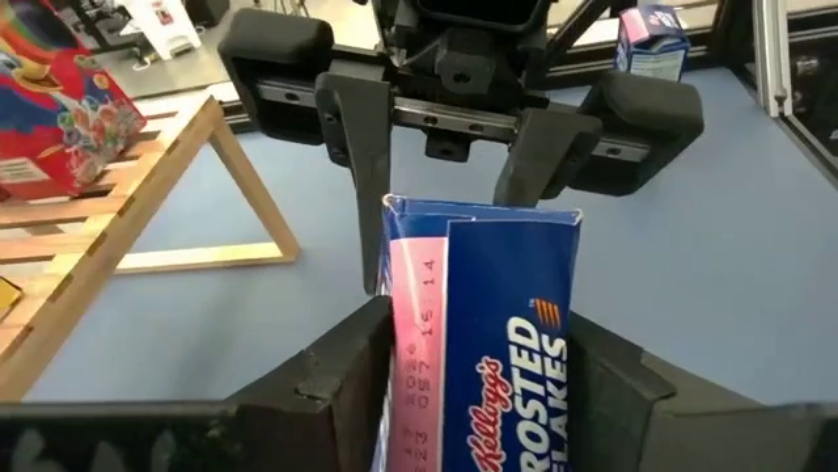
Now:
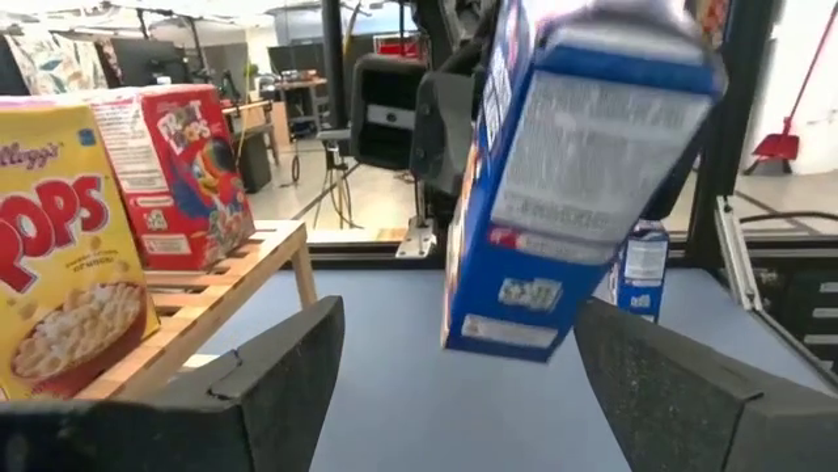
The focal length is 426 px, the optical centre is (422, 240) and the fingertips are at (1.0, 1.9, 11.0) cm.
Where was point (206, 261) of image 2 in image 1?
[78, 182]
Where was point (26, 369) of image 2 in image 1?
out of view
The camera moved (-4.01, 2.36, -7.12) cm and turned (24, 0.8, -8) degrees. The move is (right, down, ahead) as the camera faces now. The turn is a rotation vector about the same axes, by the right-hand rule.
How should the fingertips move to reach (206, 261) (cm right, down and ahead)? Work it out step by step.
Match in image 1: (78, 182)
Lens distortion: small
Without the rotation = (78, 182) rotated by (-24, -0.8, 8) degrees = (64, 314)
Shift in x = 64 - 206 = -142 px
Pixels from centre = 64 - 422 = -358 px
Depth = (focal length * move right - pixels from centre * move ahead) / shift = (426 * (-4.01) - (-358) * (-7.12)) / (-142) = (-1708.26 - 2548.96) / (-142) = -4257.22 / (-142) = 30.0 cm
Right of the camera: about -15.4 cm
Down from the camera: about 1.5 cm
From the fingertips = (right, down, depth) - fingertips = (-15.4, 1.5, 30.0) - (1.0, 1.9, 11.0) = (-16.4, -0.4, 19.0) cm
Would closing now pinch that exact spot? no
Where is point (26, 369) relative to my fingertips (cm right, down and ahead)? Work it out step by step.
Match in image 1: out of view, so can't triangulate
Depth by eye: about 16.8 cm
Right of the camera: about -15.8 cm
Down from the camera: about 5.2 cm
From the fingertips = (right, down, depth) - fingertips = (-15.8, 5.2, 16.8) - (1.0, 1.9, 11.0) = (-16.8, 3.3, 5.8) cm
Would closing now pinch that exact spot? no
